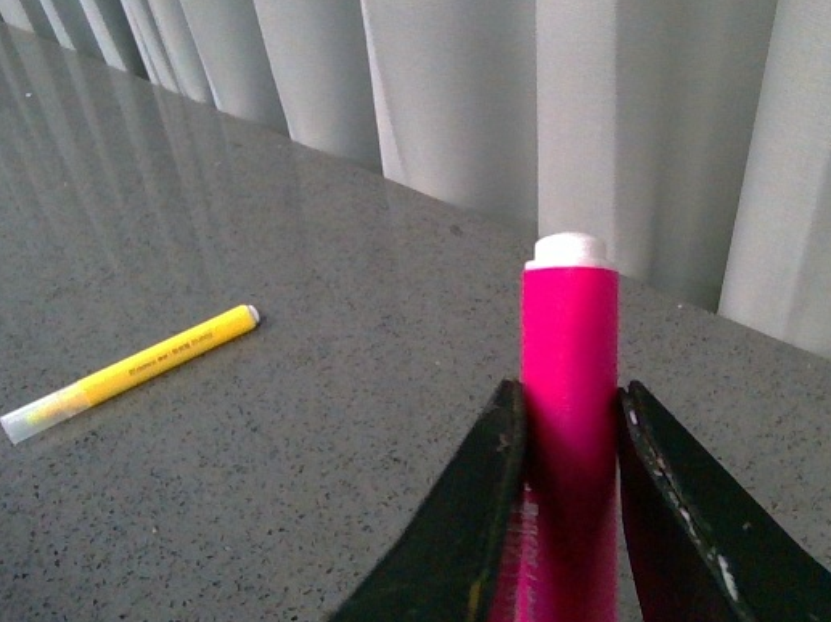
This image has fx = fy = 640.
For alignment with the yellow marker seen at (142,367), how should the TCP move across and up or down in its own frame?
Shift 209 millimeters to the left and 162 millimeters down.
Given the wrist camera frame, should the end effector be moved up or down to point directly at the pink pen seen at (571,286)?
Needs to go up.
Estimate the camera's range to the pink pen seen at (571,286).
Somewhere near 94 millimeters.
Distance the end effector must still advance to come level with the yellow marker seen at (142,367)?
About 199 millimeters along the axis.
